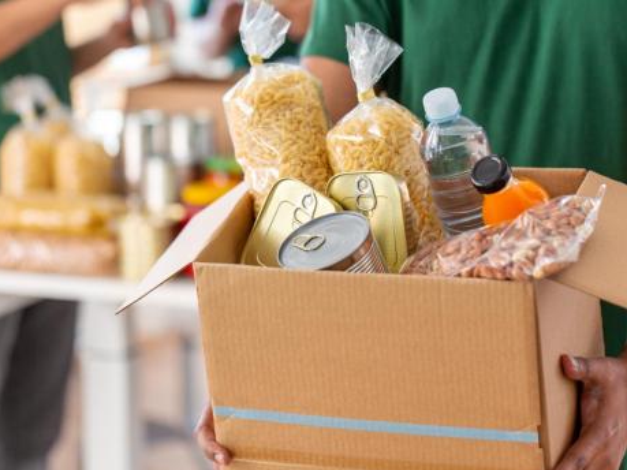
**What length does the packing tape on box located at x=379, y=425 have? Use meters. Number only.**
0.27

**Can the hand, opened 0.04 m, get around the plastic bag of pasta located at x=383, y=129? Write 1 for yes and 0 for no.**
0

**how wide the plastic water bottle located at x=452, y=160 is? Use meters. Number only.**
0.06

